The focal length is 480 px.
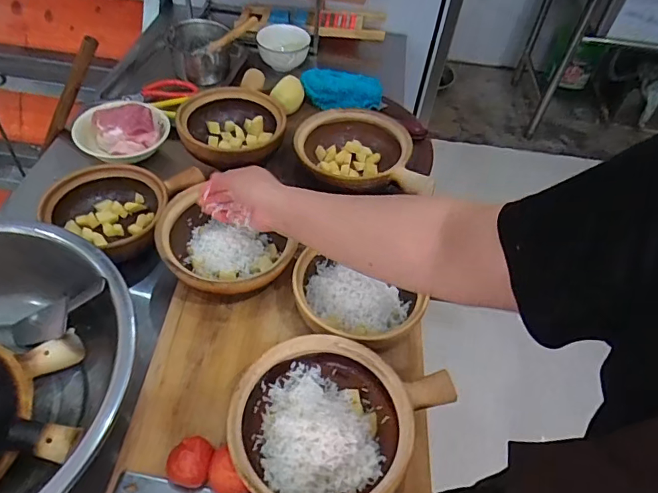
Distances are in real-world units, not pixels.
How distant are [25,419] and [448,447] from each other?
1100 millimetres

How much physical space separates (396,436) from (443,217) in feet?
0.76

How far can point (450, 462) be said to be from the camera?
1.30 meters

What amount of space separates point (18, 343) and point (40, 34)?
115.2cm

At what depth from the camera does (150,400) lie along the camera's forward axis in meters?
0.54

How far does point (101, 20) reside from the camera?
1.34 m

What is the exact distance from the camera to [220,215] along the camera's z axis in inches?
24.98

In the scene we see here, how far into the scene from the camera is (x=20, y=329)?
23.11 inches

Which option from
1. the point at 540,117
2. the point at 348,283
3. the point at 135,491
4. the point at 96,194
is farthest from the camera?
the point at 540,117

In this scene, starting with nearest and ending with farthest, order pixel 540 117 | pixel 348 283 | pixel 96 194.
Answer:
pixel 348 283
pixel 96 194
pixel 540 117

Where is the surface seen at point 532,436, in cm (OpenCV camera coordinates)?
(54.7, 51.2, 132.6)

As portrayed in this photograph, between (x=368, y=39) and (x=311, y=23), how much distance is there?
14.6 centimetres

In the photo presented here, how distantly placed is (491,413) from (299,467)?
1024 mm

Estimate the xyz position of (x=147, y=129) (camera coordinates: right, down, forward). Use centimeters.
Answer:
(-29.6, -19.2, 78.3)

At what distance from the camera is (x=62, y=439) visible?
0.48 meters

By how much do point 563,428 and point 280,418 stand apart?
3.723 feet

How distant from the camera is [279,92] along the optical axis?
0.86 m

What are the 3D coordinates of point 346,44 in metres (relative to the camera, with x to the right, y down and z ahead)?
(0.041, -0.483, 1.154)

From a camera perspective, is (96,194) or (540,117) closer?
(96,194)

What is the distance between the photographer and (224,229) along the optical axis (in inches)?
25.23

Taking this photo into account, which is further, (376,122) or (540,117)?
(540,117)

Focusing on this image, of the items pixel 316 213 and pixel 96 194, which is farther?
pixel 96 194

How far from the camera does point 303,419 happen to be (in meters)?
0.48
